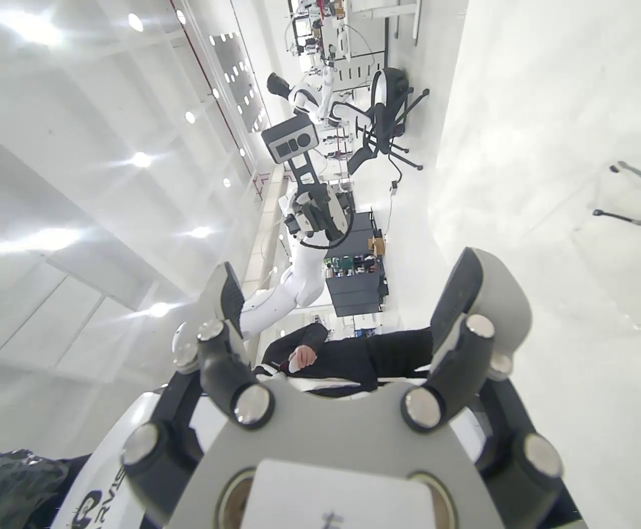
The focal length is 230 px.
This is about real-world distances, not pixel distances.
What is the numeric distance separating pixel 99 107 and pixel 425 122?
15.684 ft

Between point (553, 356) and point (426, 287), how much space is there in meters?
2.504

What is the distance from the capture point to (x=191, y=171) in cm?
475.8

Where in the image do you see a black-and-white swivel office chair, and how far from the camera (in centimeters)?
(388, 112), 232.5 centimeters

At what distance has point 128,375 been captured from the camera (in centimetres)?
368.2

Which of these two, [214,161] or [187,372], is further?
[214,161]

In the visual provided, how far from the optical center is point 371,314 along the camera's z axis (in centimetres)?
565.7

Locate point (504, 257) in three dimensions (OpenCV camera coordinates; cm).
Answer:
(20.8, 1.3, 28.1)

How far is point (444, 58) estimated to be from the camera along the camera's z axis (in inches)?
63.40

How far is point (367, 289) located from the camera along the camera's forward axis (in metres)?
5.098

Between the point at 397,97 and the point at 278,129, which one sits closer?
the point at 278,129

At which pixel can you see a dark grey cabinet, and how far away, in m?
[354, 293], 5.179 m

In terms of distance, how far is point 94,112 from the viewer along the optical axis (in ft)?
11.011

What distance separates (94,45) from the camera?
3.408 m

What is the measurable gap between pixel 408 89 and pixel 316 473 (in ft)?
9.392

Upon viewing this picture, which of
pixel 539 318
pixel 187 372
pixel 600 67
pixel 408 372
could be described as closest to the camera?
pixel 187 372

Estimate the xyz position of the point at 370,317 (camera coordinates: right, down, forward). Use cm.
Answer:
(77.3, 176.4, 565.1)

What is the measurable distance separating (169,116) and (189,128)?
15.86 inches

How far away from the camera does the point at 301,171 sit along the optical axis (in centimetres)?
34.3
